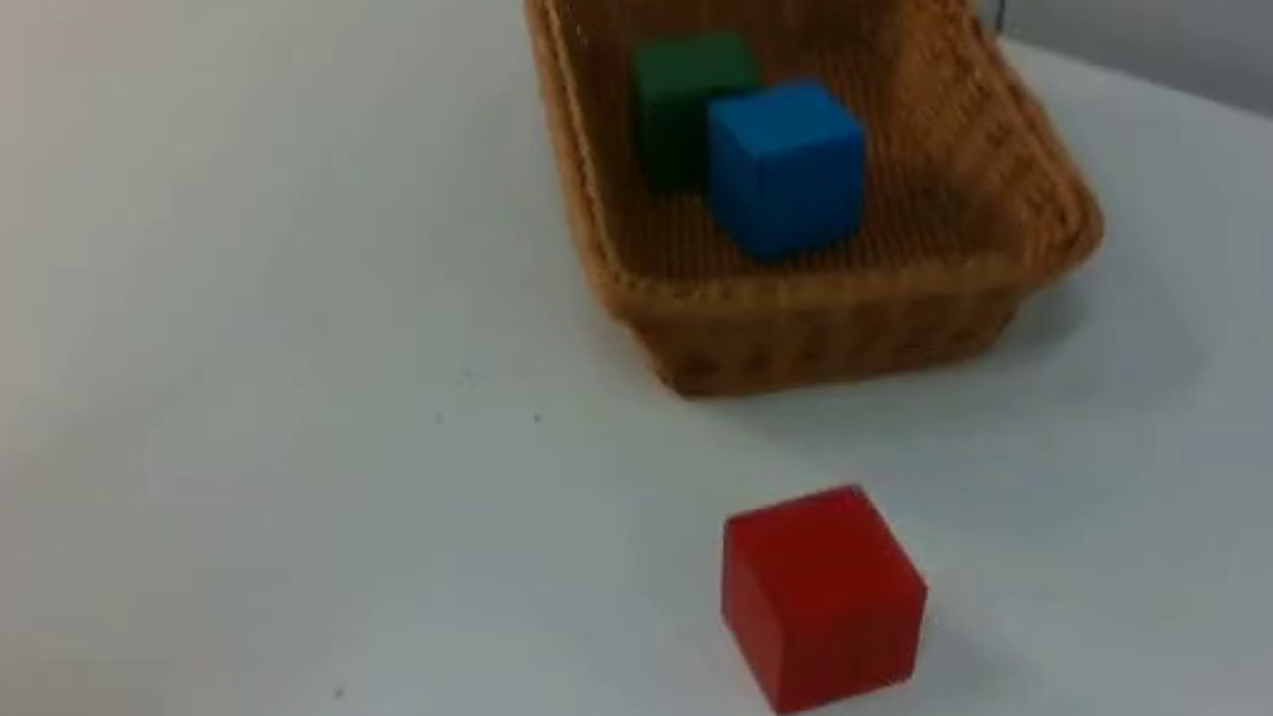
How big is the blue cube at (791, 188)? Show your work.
Actual size ≈ 6.7 cm
Endpoints: (768, 90), (805, 247)
Size in pixels = √((805 - 768)² + (247 - 90)²) = 161 px
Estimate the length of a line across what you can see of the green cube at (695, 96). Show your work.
Actual size ≈ 6.6 cm
Endpoints: (695, 36), (695, 190)
Size in pixels = 190 - 36 = 154 px
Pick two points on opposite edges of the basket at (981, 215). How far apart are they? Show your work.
Actual size ≈ 19.8 cm
Endpoints: (562, 188), (1032, 98)
Size in pixels = √((1032 - 562)² + (188 - 98)²) = 479 px
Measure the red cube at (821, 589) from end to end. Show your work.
Actual size ≈ 6.6 cm
Endpoints: (795, 500), (852, 694)
Size in pixels = √((852 - 795)² + (694 - 500)²) = 202 px
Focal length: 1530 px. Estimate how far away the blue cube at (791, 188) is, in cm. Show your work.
Distance from the camera = focal length · actual size / size in pixels = 1530 · 6.7 / 161 = 63.7 cm
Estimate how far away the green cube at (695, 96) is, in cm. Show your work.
Distance from the camera = focal length · actual size / size in pixels = 1530 · 6.6 / 154 = 65.6 cm
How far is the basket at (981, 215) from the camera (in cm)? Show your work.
Distance from the camera = focal length · actual size / size in pixels = 1530 · 19.8 / 479 = 63.2 cm
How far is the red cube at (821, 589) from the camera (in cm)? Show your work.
Distance from the camera = focal length · actual size / size in pixels = 1530 · 6.6 / 202 = 50.0 cm
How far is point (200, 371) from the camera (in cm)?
62.8
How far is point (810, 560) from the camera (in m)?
0.479
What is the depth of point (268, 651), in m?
0.525
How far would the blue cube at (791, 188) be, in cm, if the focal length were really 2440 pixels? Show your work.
Distance from the camera = focal length · actual size / size in pixels = 2440 · 6.7 / 161 = 101.5 cm
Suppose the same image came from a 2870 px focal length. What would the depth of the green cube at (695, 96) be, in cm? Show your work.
Distance from the camera = focal length · actual size / size in pixels = 2870 · 6.6 / 154 = 123.0 cm
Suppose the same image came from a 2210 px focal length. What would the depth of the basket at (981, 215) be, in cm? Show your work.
Distance from the camera = focal length · actual size / size in pixels = 2210 · 19.8 / 479 = 91.4 cm
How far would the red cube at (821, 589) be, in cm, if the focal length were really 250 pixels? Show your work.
Distance from the camera = focal length · actual size / size in pixels = 250 · 6.6 / 202 = 8.2 cm
